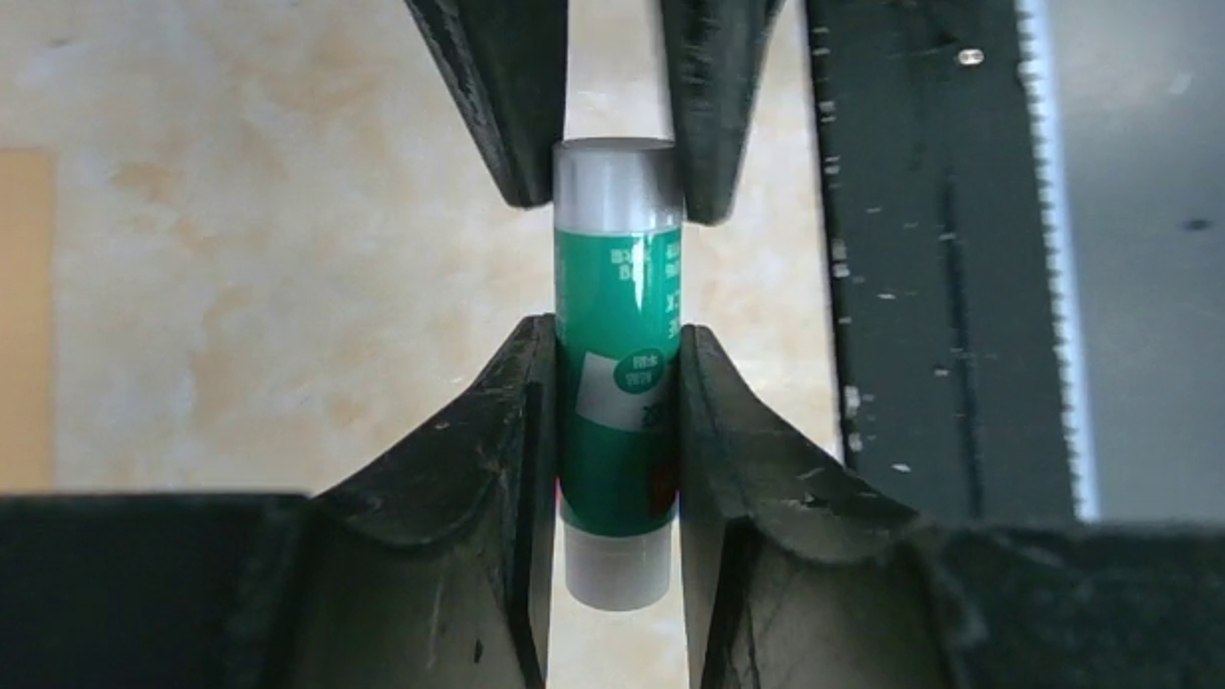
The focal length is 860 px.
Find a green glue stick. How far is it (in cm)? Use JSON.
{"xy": [616, 172], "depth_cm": 12.0}
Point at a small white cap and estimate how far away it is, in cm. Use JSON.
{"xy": [616, 566], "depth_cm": 13.2}
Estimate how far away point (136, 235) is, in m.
0.31
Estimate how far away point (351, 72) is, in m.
0.34
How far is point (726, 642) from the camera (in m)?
0.08
